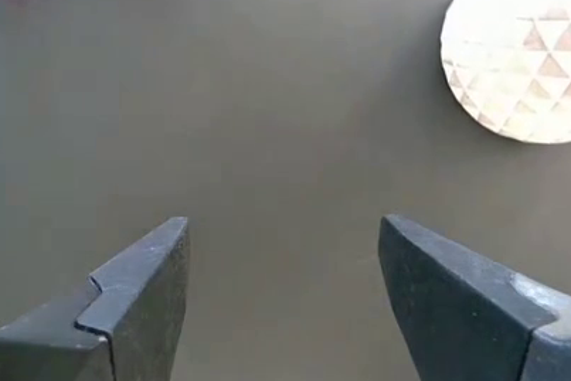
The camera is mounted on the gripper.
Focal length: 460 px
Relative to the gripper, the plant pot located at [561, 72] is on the right.
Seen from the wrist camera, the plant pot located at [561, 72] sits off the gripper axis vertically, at 2.0cm up.
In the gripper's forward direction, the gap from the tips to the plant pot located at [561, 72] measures 13.1cm.
